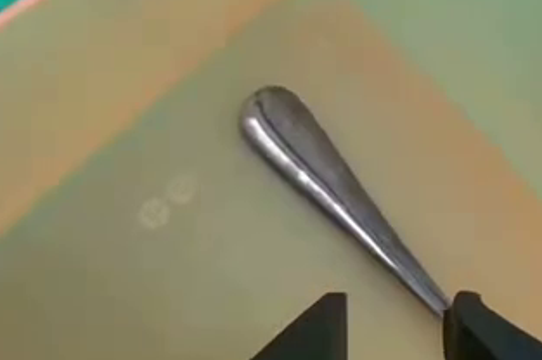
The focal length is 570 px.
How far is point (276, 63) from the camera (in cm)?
18.1
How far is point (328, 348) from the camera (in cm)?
8.0
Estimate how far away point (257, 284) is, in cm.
16.9
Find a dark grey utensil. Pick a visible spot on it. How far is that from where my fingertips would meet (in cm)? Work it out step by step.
Where the fingertips would meet: at (392, 318), depth ~ 10.9 cm
Dark grey utensil: at (328, 187), depth ~ 17.6 cm
Ahead = object depth - fingertip depth = 17.6 - 10.9 = 6.7 cm
Right of the fingertips ~ -1.4 cm
Down from the fingertips ~ -2.9 cm
Distance = sqrt(ahead**2 + right**2 + down**2) = sqrt(6.7**2 + (-1.4)**2 + (-2.9)**2) = 7.4 cm
